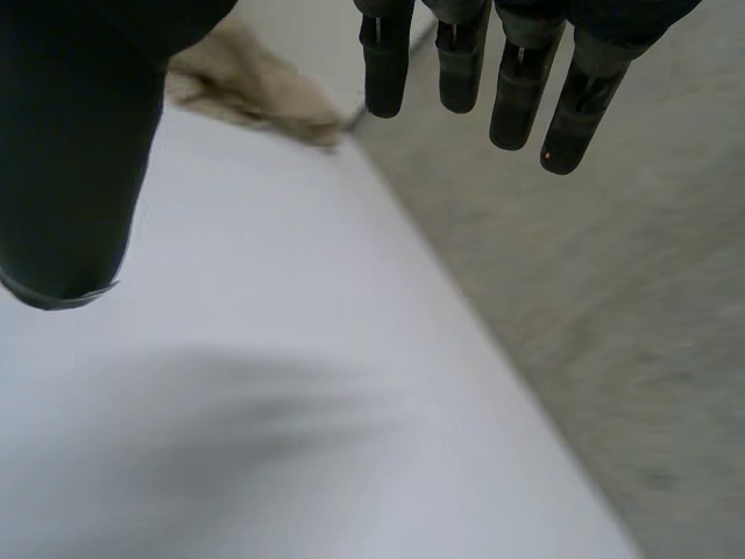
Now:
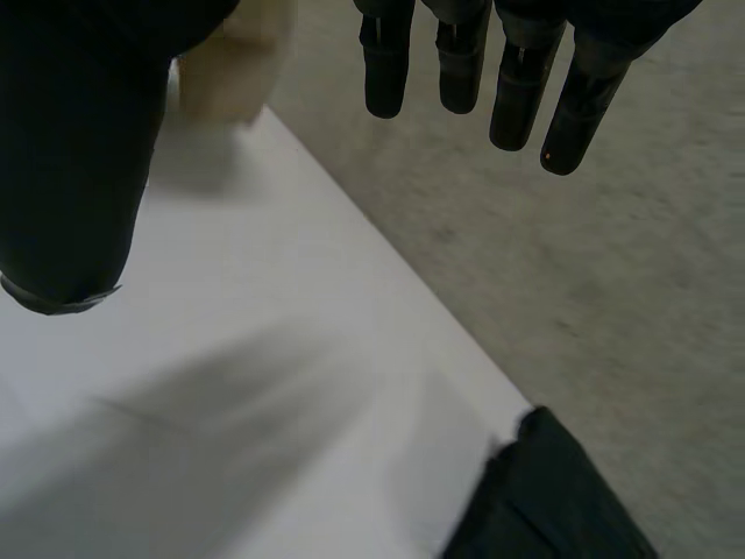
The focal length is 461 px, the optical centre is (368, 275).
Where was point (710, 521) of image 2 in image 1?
out of view
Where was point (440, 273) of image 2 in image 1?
[643, 525]
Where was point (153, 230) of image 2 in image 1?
[362, 503]
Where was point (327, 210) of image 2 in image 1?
[514, 427]
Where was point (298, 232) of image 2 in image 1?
[493, 473]
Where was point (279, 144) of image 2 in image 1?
[465, 338]
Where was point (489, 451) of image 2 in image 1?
out of view
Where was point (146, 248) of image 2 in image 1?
[356, 536]
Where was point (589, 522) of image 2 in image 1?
out of view
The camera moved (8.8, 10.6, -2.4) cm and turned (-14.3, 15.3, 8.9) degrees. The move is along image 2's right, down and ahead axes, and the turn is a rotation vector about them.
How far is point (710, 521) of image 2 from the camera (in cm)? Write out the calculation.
Same point in image 1: out of view, so can't triangulate
Depth ~ 57.8 cm
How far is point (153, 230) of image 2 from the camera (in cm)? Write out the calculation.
Same point in image 1: (362, 503)
Lens distortion: small
Corrected for the turn = (362, 503) rotated by (14.3, -15.3, -8.9) degrees = (267, 385)
Shift in y = 385 - 230 = 155 px
Pixels from centre = 385 - 275 = 110 px
Depth = (focal length * move down - pixels from centre * move ahead) / shift = (461 * 10.6 - 110 * (-2.4)) / 155 = (4886.6 - (-264)) / 155 = 5150.6 / 155 = 33.2 cm
